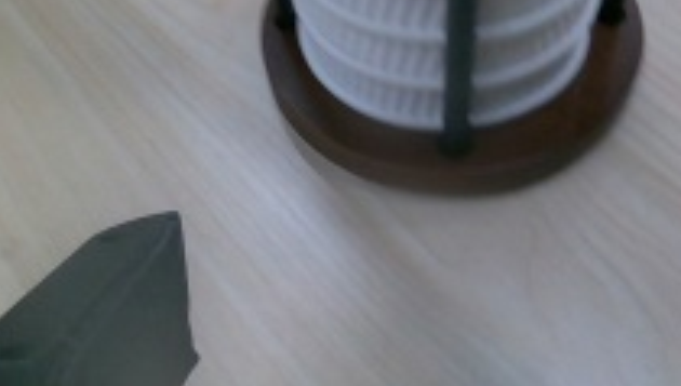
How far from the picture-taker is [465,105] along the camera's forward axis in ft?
0.511

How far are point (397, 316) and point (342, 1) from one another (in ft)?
0.239

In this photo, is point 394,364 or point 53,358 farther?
point 394,364

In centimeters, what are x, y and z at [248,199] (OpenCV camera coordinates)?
(-2.4, 0.2, 18.7)

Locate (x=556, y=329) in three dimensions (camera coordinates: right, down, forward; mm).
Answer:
(50, 32, 160)

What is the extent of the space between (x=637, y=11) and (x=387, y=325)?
11.5cm

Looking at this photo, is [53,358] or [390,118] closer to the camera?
[53,358]

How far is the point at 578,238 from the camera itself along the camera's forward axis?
0.564ft

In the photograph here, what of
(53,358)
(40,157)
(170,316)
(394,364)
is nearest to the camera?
(53,358)

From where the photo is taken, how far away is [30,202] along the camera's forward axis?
7.58 inches

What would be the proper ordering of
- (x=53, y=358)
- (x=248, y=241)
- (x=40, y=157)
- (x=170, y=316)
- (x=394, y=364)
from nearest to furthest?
(x=53, y=358) → (x=170, y=316) → (x=394, y=364) → (x=248, y=241) → (x=40, y=157)

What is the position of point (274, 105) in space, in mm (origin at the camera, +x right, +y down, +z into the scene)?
(-18, -25, 203)

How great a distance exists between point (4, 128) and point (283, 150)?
8.1 centimetres

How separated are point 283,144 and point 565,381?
9.5 cm

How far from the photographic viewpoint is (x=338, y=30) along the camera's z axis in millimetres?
163

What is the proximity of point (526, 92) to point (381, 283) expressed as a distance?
5.9 centimetres

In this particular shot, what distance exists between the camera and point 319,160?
7.53 inches

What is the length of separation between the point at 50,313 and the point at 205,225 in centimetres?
11.1

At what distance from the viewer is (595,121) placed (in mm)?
176

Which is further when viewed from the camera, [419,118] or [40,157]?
[40,157]

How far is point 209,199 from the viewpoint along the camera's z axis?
7.40 inches

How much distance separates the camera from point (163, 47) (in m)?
0.219

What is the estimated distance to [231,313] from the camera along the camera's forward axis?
0.559 feet
